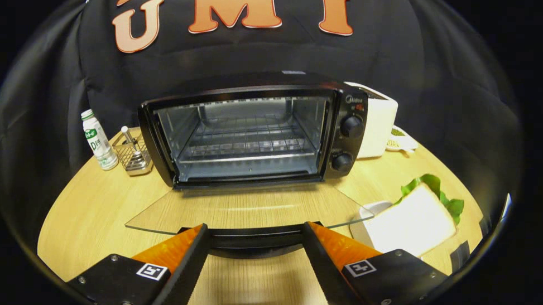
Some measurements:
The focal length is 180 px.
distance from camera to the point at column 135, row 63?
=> About 54.4 centimetres.
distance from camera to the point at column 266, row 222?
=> About 26.4 centimetres.
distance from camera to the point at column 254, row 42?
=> About 55.5 centimetres.
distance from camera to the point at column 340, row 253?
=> About 9.0 centimetres.
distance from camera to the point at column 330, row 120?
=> About 25.3 centimetres.
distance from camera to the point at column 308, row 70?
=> About 64.1 centimetres.
